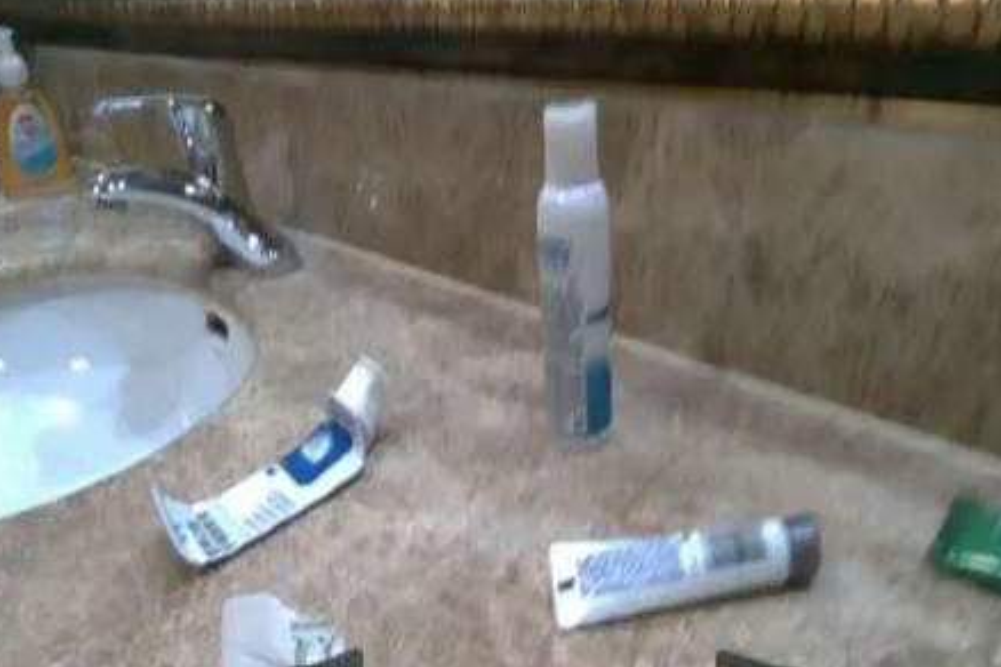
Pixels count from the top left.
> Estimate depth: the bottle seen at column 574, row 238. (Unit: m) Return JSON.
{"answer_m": 0.383}
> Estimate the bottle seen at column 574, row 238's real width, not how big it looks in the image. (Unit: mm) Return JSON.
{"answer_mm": 36}
